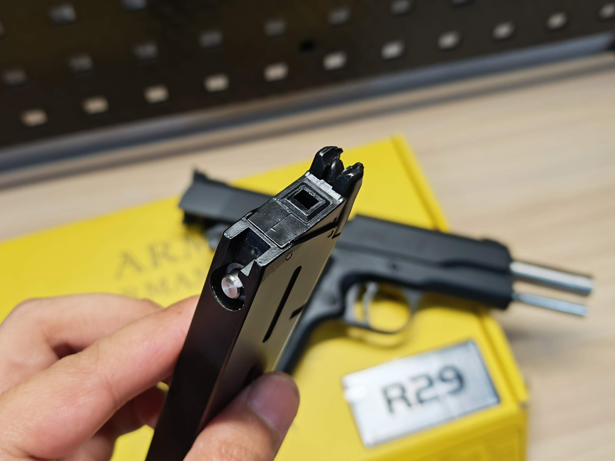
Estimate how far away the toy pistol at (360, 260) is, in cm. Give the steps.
Edge pixels: (182, 212), (587, 309)
True size ~ 21.6 cm
Size in pixels = sqrt((587 - 182)**2 + (309 - 212)**2) = 416 px
Focal length ~ 590 px
Depth = focal length * true size / size in pixels = 590 * 21.6 / 416 = 30.6 cm
